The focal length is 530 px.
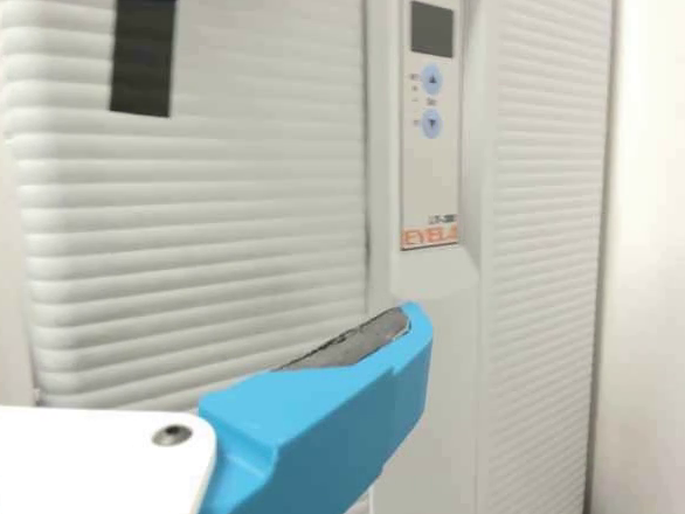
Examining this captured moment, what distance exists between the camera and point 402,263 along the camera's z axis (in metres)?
0.222

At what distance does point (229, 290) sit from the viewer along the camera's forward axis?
0.179m

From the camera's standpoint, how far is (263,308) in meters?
0.186

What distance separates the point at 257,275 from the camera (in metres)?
0.184

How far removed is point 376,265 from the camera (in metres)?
0.210
